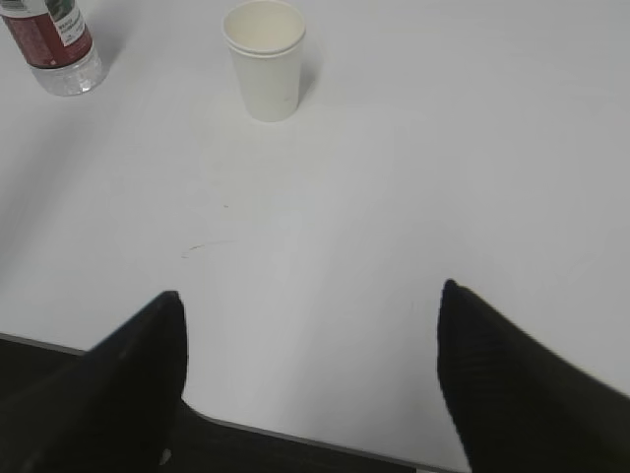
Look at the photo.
1. Looking at this photo, which side of the bottle located at <49, 30> holds the cup, left or right?
1: left
2: right
2
2. In the picture, if the bottle located at <49, 30> slid a little to the right, would the sideways gap between the bottle located at <49, 30> and the cup widen?
1: no
2: yes
1
